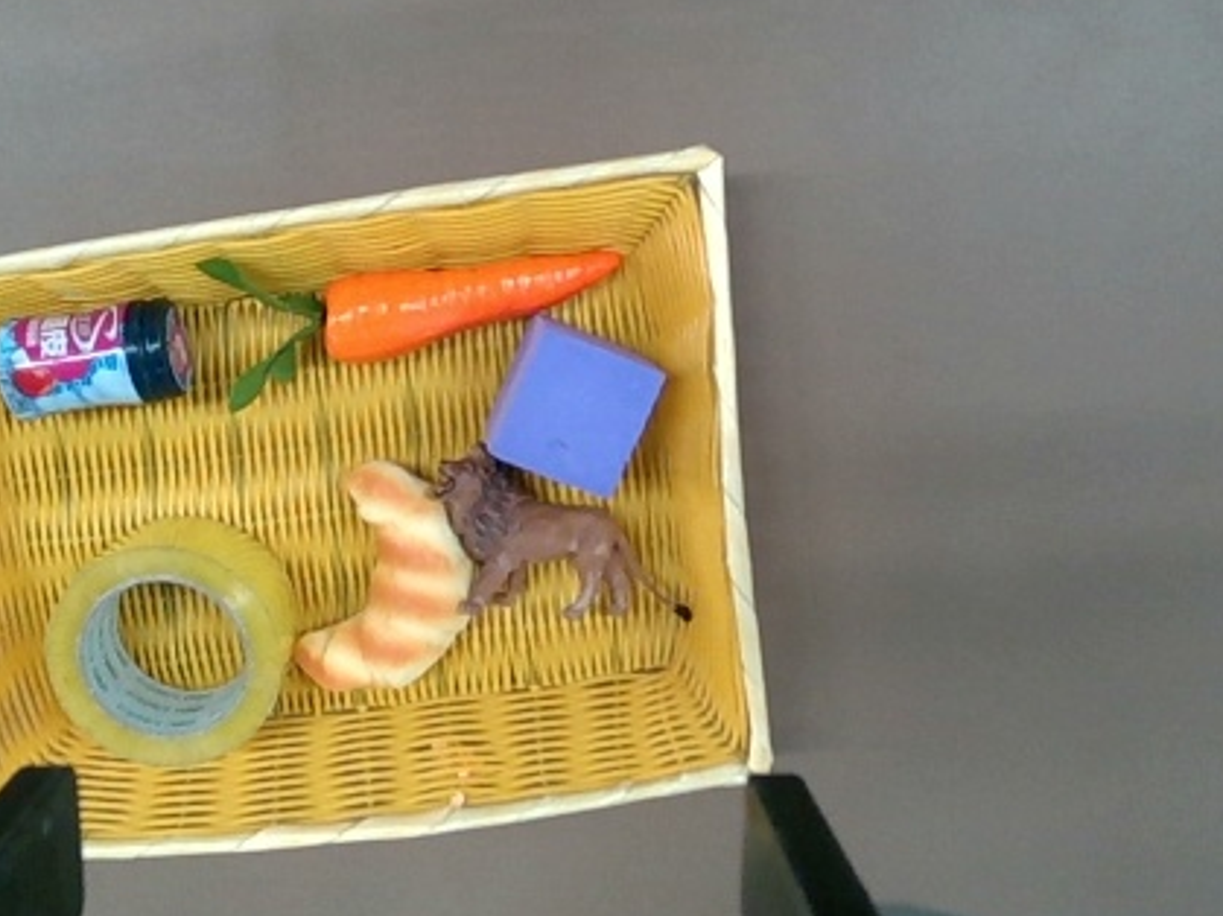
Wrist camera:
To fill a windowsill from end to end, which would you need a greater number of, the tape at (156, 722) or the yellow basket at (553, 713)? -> The tape.
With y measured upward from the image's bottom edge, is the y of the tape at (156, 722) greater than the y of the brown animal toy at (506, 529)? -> No.
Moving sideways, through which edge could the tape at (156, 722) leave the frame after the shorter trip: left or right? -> Left.
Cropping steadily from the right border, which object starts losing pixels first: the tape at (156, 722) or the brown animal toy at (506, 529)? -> The brown animal toy.
